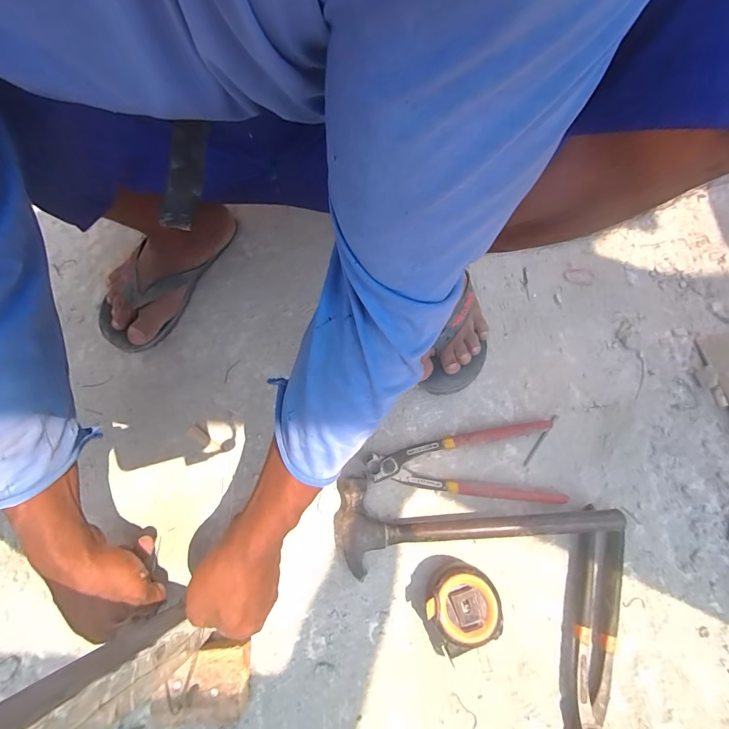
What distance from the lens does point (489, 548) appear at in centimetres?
41.0

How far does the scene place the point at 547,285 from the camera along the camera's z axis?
0.520 m

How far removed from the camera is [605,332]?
500 mm

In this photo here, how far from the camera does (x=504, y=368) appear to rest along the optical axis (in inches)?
18.98

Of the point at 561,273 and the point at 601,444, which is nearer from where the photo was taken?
the point at 601,444

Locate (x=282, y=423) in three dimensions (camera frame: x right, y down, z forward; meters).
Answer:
(-0.061, 0.044, 0.282)

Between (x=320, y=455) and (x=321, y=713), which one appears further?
(x=321, y=713)

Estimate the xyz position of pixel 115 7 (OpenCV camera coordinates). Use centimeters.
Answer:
(-8.9, -12.8, 13.8)

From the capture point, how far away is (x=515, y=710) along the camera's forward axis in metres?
0.357

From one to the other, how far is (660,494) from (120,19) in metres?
0.576

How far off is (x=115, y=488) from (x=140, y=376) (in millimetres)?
134

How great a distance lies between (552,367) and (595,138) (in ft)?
1.229

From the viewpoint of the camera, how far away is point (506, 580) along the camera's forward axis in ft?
1.316

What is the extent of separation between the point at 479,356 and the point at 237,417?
0.985 ft

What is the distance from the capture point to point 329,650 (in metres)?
0.374

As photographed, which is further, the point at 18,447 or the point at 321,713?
the point at 321,713

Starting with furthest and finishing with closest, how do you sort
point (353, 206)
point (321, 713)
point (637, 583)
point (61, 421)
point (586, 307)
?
point (586, 307)
point (637, 583)
point (321, 713)
point (61, 421)
point (353, 206)

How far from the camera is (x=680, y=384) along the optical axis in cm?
47.2

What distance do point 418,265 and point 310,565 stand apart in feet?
1.137

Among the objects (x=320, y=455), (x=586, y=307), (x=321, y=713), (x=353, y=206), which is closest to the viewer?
(x=353, y=206)

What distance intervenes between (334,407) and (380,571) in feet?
0.803

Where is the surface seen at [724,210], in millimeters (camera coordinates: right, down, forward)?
(524, -225, 559)

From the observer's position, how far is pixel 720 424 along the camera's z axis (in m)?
0.452
